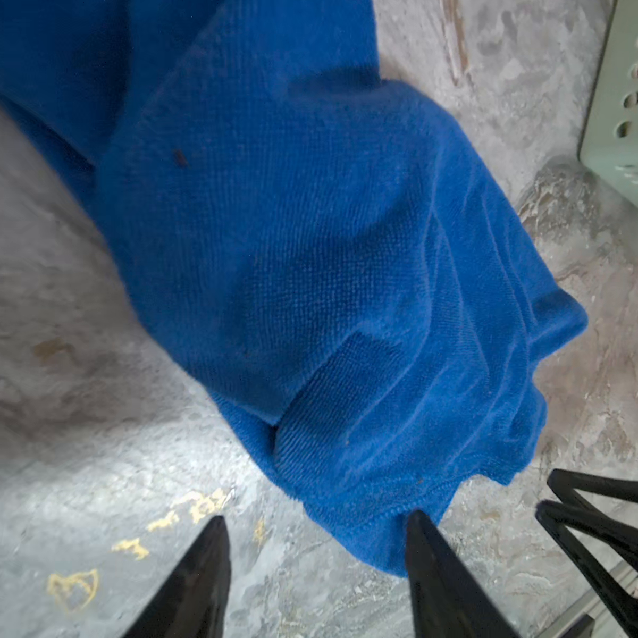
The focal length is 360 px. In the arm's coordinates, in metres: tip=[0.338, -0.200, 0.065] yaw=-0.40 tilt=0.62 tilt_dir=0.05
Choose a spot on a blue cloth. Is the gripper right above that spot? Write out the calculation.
Blue cloth: pixel (336, 275)
Where the gripper would land: (246, 454)
Offset right in the image ≈ 0.016 m
Offset up in the image ≈ 0.062 m
Image right, in the arm's axes = (cos(yaw), sin(yaw)) = (cos(-0.40), sin(-0.40)) = (0.921, -0.389)
Image up, in the arm's axes = (-sin(yaw), cos(yaw)) = (0.389, 0.921)
Move = offset right × image right + offset up × image up = 0.016 × (0.921, -0.389) + 0.062 × (0.389, 0.921) = (0.039, 0.051) m
New position = tip + move = (0.338, -0.200) + (0.039, 0.051) = (0.377, -0.149) m
Distance to move = √(0.039² + 0.051²) = 0.064 m
Lined up (within 0.02 m)? 0.064 ≥ 0.02, so no
